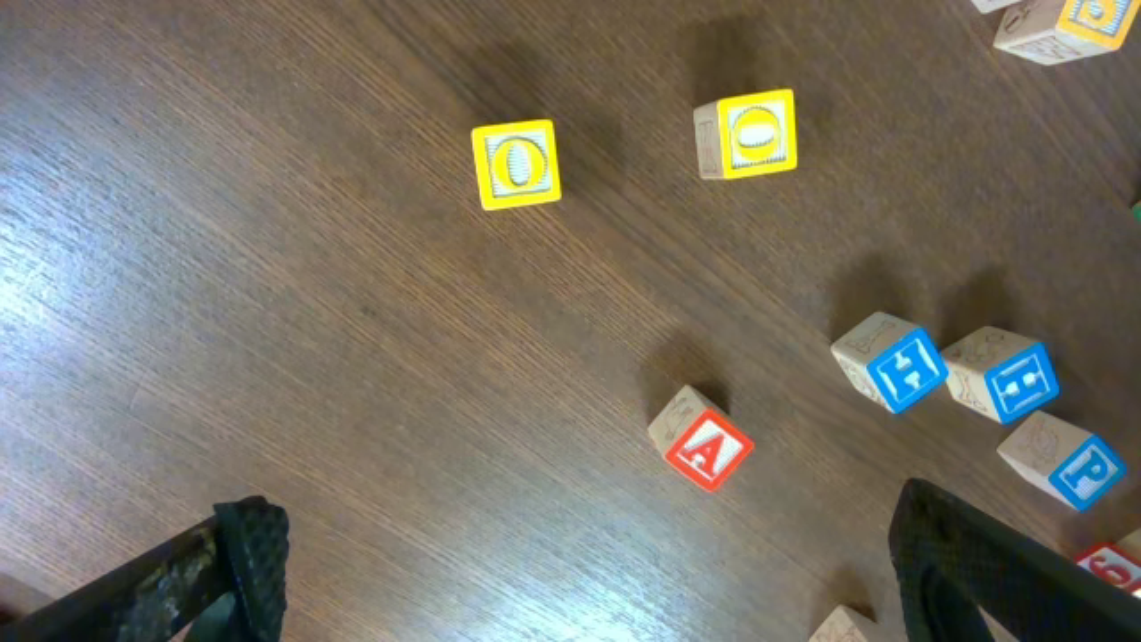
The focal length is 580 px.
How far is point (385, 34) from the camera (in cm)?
22.8
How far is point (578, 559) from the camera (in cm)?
29.4
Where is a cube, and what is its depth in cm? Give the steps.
Pixel: (885, 353)
Endpoints: (865, 321), (917, 400)
Size in the image = sqrt((917 - 865)^2 + (400 - 321)^2) = 95 px
Physical size ≈ 4.1 cm
Depth = focal length * physical size / size in the image = 580 * 4.1 / 95 = 25.0 cm
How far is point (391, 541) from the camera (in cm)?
28.2
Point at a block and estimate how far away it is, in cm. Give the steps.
Pixel: (746, 123)
Endpoints: (698, 143), (795, 128)
Size in the image = sqrt((795 - 698)^2 + (143 - 128)^2) = 98 px
Physical size ≈ 3.7 cm
Depth = focal length * physical size / size in the image = 580 * 3.7 / 98 = 21.9 cm
